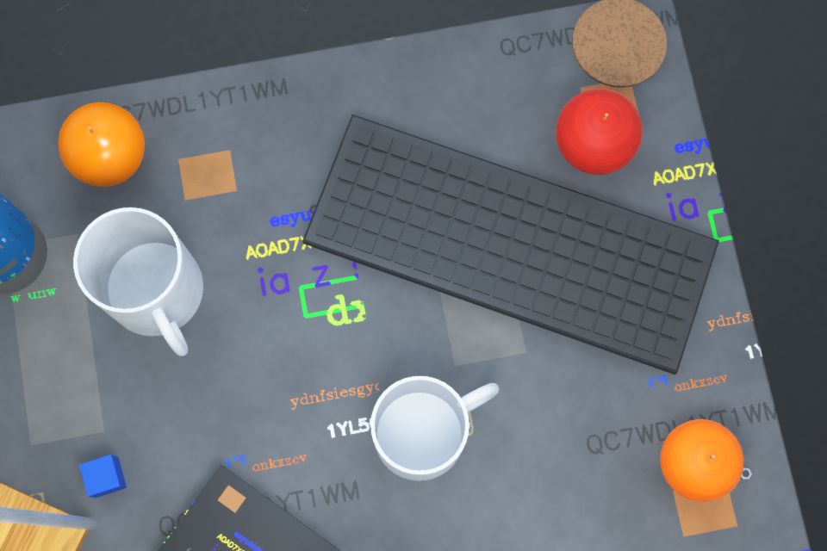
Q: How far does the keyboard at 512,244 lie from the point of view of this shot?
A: The camera is 1155 millimeters from the keyboard at 512,244.
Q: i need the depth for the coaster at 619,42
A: The coaster at 619,42 sits about 1212 millimeters away.
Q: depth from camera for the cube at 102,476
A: Maybe 1097 millimeters.
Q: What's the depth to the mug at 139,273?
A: Maybe 1161 millimeters.
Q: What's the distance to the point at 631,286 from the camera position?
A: I'd estimate 1147 millimeters.
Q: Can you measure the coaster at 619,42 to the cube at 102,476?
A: Around 621 millimeters, point to point.
